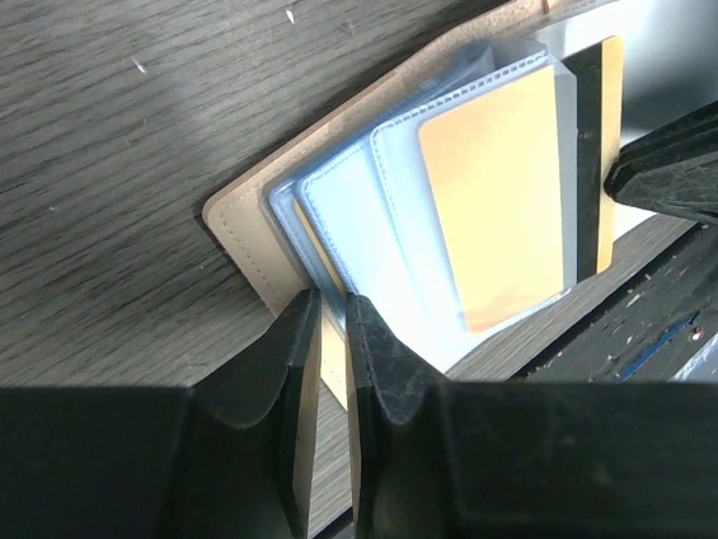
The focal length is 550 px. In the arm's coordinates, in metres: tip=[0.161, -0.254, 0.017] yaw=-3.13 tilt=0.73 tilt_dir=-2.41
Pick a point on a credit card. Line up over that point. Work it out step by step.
Credit card: pixel (595, 144)
Spot straight below the gripper: (327, 303)
Error right in the image ≈ 0.066 m
Error up in the image ≈ 0.040 m
Image right, in the arm's axes = (cos(yaw), sin(yaw)) = (cos(-3.13), sin(-3.13)) = (-1.000, -0.012)
Image up, in the arm's axes = (-sin(yaw), cos(yaw)) = (0.012, -1.000)
Move = error right * image right + error up * image up = 0.066 * (-1.000, -0.012) + 0.040 * (0.012, -1.000) = (-0.066, -0.041) m
New position = tip + move = (0.161, -0.254) + (-0.066, -0.041) = (0.095, -0.295) m
Length of the move = sqrt((-0.066)^2 + (-0.041)^2) = 0.078 m
Already lined up (within 0.02 m)? 0.078 >= 0.02, so no
